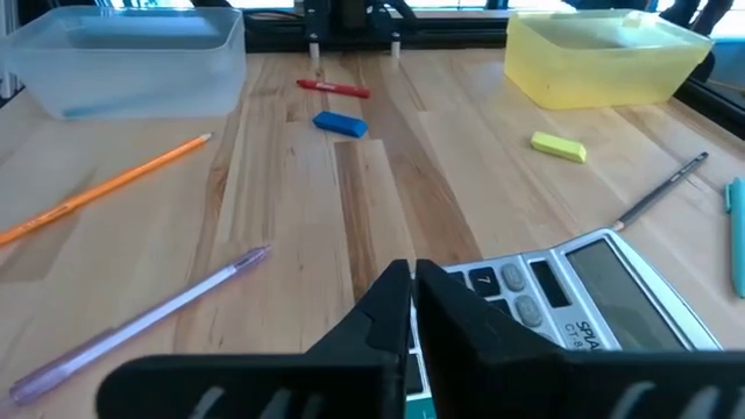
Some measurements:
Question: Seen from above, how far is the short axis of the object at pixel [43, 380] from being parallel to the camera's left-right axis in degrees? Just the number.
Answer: 44

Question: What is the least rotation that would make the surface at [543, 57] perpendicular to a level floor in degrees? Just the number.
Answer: 8

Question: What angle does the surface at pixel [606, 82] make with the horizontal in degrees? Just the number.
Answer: 86

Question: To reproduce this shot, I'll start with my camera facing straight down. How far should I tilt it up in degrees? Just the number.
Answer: 47

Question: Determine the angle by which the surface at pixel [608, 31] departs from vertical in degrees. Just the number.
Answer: 21

